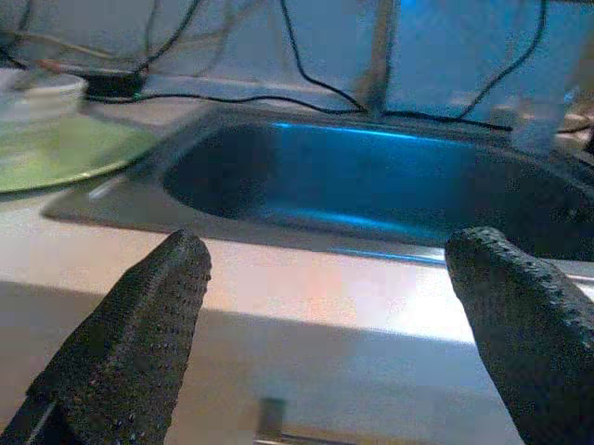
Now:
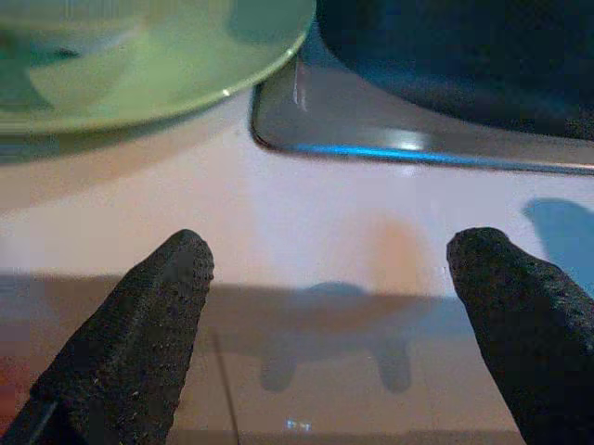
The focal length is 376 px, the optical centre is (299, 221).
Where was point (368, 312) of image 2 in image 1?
[39, 304]
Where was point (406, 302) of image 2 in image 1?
[62, 298]
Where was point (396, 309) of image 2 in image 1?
[56, 303]
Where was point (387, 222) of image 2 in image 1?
[87, 256]
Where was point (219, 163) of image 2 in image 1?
[13, 222]
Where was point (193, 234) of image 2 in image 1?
on the gripper
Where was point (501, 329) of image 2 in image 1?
on the gripper
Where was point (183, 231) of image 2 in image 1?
on the gripper
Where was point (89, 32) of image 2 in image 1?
out of view
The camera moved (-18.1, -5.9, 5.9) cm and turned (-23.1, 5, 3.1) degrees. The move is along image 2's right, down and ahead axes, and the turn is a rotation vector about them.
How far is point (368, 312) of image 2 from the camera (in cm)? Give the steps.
Same point in image 1: (39, 304)
Lens distortion: small
Corrected for the turn = (39, 304) rotated by (23.1, -5, -3.1) degrees = (-7, 166)
Disparity in x = -7 - 368 = -375 px
Pixels from centre = -7 - 299 = -306 px
Depth = (focal length · move right - pixels from centre · move ahead) / disparity = (376 · (-18.1) - (-306) · 5.9) / (-375) = (-6805.6 - (-1805.4)) / (-375) = -5000.2 / (-375) = 13.3 cm
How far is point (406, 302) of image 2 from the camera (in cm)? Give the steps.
Same point in image 1: (62, 298)
Lens distortion: small
Corrected for the turn = (62, 298) rotated by (23.1, -5, -3.1) degrees = (16, 159)
Disparity in x = 16 - 406 = -390 px
Pixels from centre = 16 - 299 = -283 px
Depth = (focal length · move right - pixels from centre · move ahead) / disparity = (376 · (-18.1) - (-283) · 5.9) / (-390) = (-6805.6 - (-1669.7)) / (-390) = -5135.9 / (-390) = 13.2 cm
